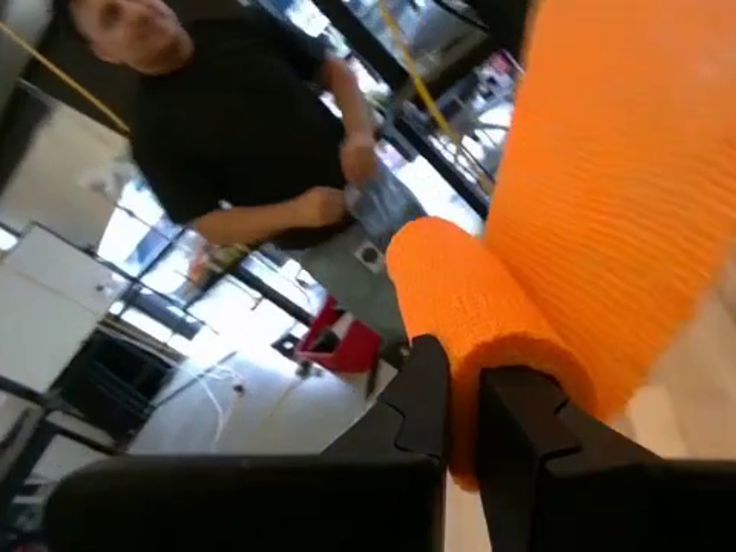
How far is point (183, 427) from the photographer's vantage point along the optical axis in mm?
3976

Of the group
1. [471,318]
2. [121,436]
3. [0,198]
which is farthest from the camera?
[121,436]

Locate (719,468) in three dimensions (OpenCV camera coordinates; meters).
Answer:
(0.025, 0.014, 0.033)

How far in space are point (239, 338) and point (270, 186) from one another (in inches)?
134.74

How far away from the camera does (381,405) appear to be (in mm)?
74

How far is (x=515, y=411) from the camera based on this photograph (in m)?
0.069

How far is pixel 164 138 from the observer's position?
101.3 cm

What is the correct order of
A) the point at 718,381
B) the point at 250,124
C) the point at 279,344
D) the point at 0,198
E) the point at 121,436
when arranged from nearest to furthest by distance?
1. the point at 718,381
2. the point at 250,124
3. the point at 279,344
4. the point at 0,198
5. the point at 121,436

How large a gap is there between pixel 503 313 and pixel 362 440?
0.045 meters

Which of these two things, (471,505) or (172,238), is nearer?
(471,505)

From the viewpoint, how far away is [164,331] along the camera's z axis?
14.555 feet

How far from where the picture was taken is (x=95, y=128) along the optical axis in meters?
3.595

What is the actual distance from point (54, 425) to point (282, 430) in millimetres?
1345

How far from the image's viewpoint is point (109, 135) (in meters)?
3.621

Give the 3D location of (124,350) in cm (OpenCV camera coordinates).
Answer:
(-202.7, 62.5, 430.4)

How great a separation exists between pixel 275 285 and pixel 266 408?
766 millimetres

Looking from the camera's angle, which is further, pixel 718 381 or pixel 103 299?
pixel 103 299

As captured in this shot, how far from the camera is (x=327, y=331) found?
2628mm

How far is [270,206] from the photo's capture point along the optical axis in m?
1.058

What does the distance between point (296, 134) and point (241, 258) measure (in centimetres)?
140.1

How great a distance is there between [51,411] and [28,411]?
0.108m

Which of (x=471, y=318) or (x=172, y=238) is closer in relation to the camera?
(x=471, y=318)

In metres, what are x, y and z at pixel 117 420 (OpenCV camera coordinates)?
(-2.059, 1.198, 4.230)
